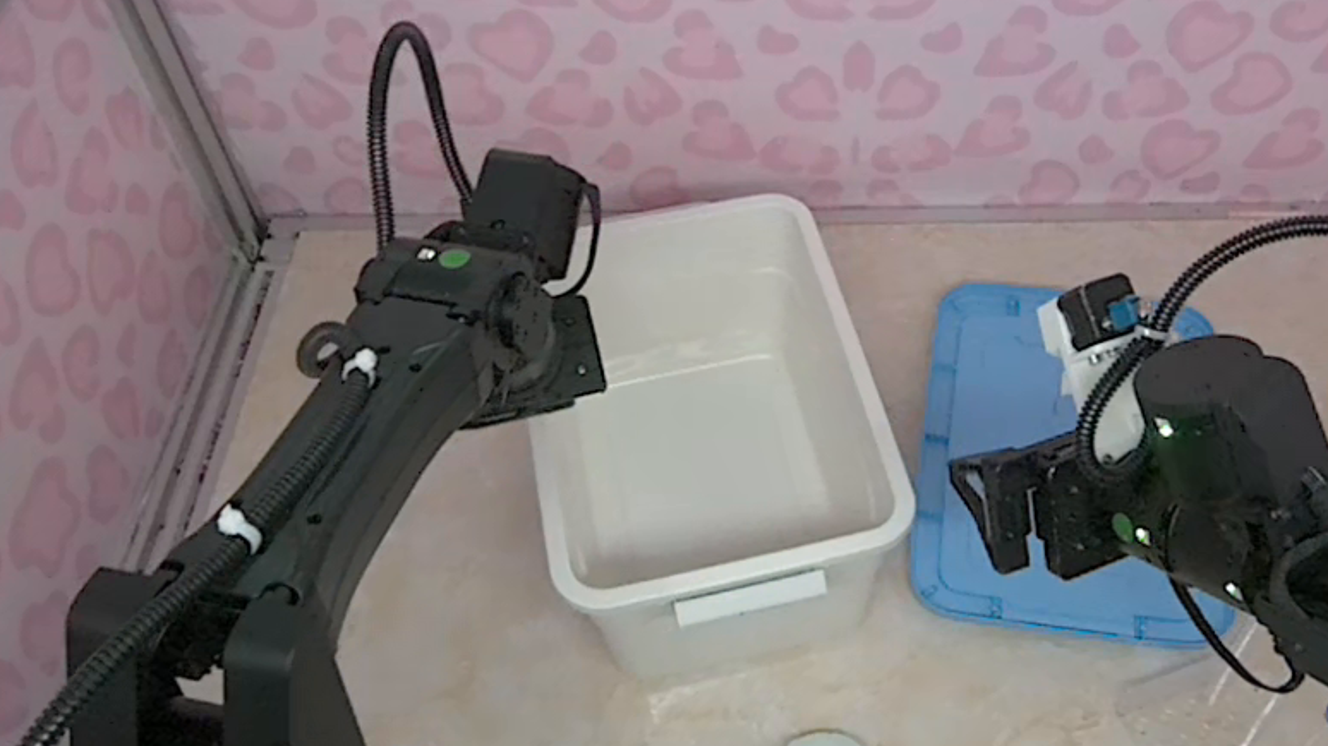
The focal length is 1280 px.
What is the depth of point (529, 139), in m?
1.195
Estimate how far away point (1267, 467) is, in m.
0.528
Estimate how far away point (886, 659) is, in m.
0.945
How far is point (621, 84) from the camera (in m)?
1.151
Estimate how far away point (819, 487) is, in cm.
102.5
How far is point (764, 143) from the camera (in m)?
1.205
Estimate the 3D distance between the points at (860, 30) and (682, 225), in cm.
25.6
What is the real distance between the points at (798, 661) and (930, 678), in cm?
9.7
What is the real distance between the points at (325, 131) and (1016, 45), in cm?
63.6
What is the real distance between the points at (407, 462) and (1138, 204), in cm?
87.8
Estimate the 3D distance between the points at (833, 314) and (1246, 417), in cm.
44.1
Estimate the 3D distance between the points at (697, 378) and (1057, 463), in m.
0.499
